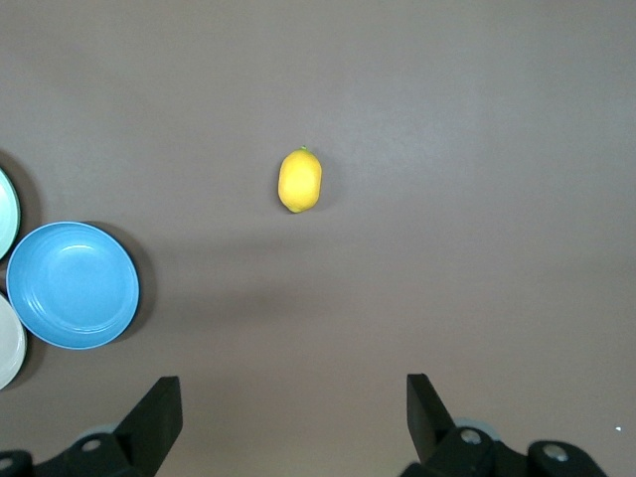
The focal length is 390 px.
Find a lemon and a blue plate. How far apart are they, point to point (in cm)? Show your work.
Lemon: at (301, 171), depth ≈ 51.1 cm
Blue plate: at (72, 275), depth ≈ 58.4 cm
Difference across the image ≈ 38.4 cm
Depth difference = 58.4 - 51.1 = 7.3 cm
Distance = √(difference across the image² + depth difference²) = √(38.4² + 7.3²) = 39.1 cm
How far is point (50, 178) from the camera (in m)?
0.573
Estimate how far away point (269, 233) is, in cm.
58.5
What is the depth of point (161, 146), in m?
0.567
